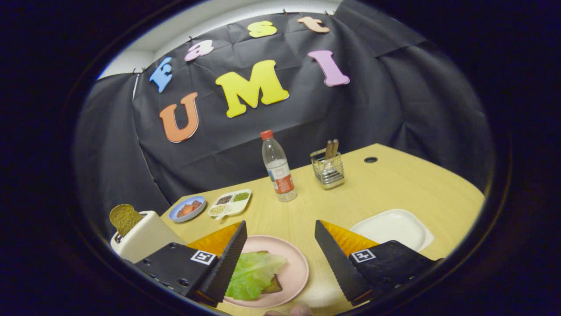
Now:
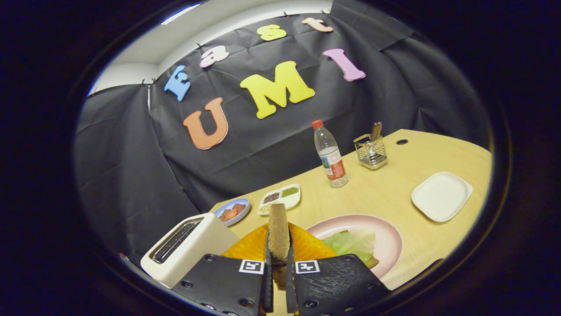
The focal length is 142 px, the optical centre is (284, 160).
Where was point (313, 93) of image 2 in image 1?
[287, 95]
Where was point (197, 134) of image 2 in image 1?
[170, 127]
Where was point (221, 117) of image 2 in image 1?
[193, 112]
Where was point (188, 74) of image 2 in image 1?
[172, 67]
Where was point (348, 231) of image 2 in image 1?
[267, 252]
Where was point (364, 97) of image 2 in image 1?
[343, 105]
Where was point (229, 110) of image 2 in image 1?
[202, 106]
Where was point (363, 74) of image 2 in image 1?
[346, 80]
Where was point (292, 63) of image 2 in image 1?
[272, 62]
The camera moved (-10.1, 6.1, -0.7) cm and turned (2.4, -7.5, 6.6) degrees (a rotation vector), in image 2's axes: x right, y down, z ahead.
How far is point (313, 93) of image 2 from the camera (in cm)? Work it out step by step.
Same point in image 1: (287, 95)
Lens distortion: too large to triangulate
Depth by eye ~ 70.9 cm
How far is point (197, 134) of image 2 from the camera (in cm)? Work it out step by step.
Same point in image 1: (170, 127)
Lens distortion: too large to triangulate
Depth by eye ~ 76.3 cm
